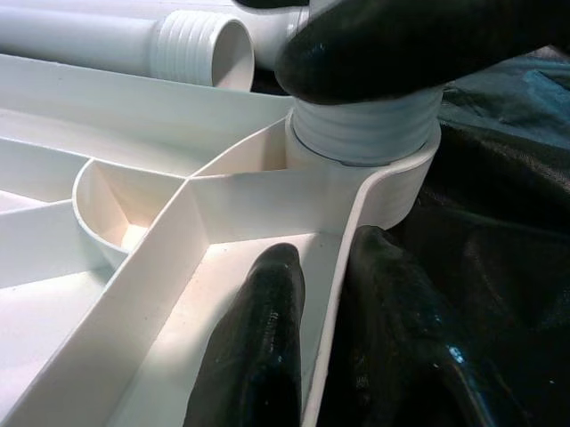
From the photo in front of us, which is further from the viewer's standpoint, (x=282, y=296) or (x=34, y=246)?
(x=34, y=246)

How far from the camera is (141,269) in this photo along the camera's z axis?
101mm

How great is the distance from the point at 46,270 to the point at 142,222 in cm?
3.7

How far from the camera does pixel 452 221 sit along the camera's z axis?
0.128 metres

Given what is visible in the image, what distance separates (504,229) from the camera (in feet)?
0.390

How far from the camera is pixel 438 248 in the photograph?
0.397ft

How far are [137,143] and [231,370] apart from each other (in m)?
0.159

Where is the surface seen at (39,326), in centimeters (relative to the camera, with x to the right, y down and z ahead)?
(-8.5, 3.8, 12.0)

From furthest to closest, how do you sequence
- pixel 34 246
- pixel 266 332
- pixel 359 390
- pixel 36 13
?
pixel 36 13, pixel 34 246, pixel 359 390, pixel 266 332

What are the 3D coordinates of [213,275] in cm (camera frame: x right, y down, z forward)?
(-2.8, 2.2, 12.9)

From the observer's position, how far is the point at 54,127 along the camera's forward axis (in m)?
0.194

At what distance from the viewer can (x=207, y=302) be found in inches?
4.77

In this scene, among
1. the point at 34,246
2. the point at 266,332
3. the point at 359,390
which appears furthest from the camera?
the point at 34,246

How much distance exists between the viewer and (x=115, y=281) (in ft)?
0.298

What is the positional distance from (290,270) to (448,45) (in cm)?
5.5

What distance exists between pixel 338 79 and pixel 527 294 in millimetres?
81

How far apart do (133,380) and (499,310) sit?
107 mm

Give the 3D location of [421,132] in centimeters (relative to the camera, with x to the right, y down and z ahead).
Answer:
(3.8, -2.4, 10.7)

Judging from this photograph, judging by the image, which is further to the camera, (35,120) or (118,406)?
(35,120)

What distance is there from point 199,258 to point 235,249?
0.013 metres

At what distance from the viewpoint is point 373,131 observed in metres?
0.102

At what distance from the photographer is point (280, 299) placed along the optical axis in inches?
2.71

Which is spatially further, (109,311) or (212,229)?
(212,229)
